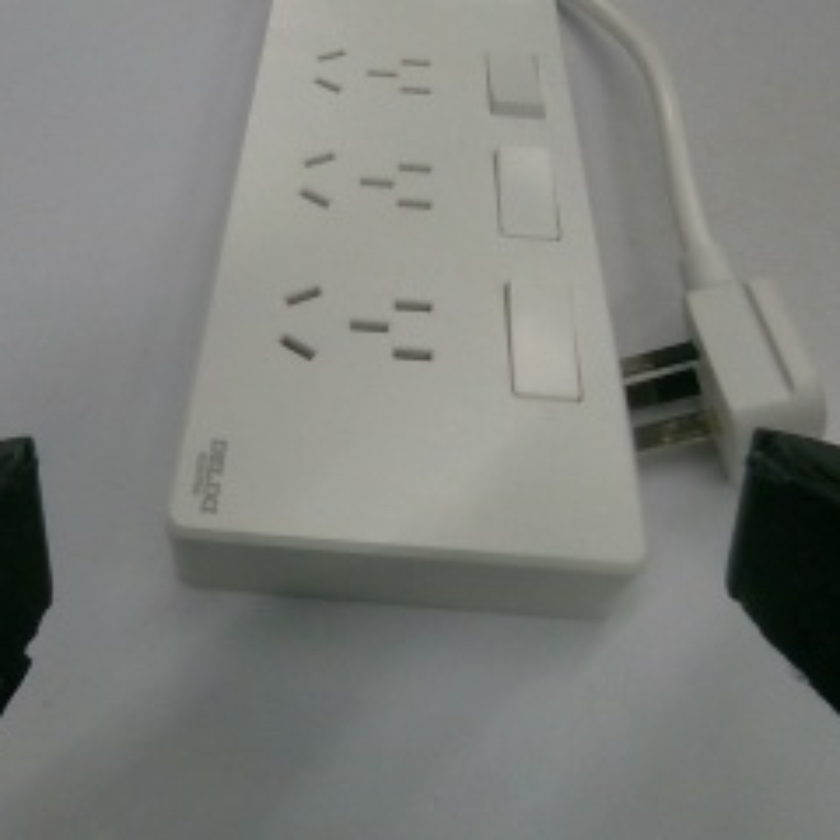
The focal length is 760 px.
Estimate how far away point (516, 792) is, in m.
0.135
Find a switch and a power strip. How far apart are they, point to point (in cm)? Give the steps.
Switch: pixel (537, 299), depth ≈ 16.3 cm
Power strip: pixel (407, 474), depth ≈ 14.0 cm
Gap in the image plane ≈ 4.7 cm
Depth gap = 16.3 − 14.0 = 2.3 cm
Total distance = √(gap in the image plane² + depth gap²) = √(4.7² + 2.3²) = 5.2 cm
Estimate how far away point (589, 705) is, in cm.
14.3
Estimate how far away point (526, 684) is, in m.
0.145
